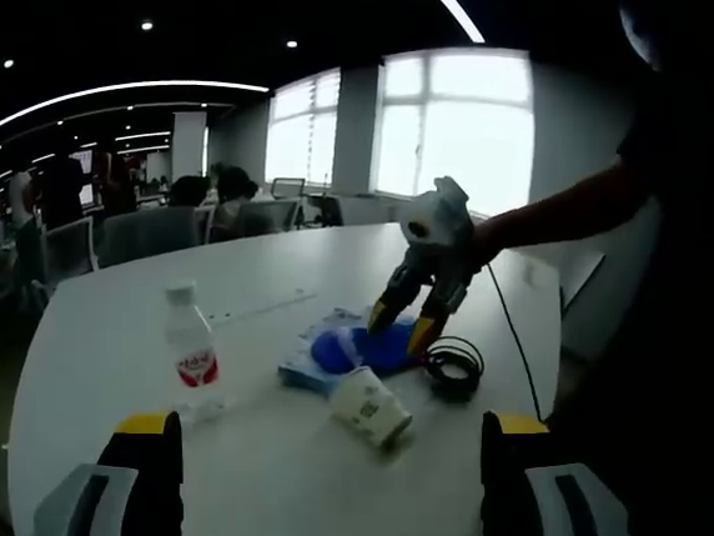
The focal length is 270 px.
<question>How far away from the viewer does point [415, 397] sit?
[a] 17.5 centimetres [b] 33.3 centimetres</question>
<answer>b</answer>
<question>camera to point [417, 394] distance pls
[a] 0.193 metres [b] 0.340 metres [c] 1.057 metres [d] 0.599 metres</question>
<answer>b</answer>
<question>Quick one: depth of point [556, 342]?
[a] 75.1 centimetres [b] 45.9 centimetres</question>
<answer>b</answer>
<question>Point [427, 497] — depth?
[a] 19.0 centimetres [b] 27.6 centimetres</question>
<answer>a</answer>
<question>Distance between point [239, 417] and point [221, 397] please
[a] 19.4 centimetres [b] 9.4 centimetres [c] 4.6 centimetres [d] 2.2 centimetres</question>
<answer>c</answer>
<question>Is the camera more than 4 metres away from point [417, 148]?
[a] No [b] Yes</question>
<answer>a</answer>
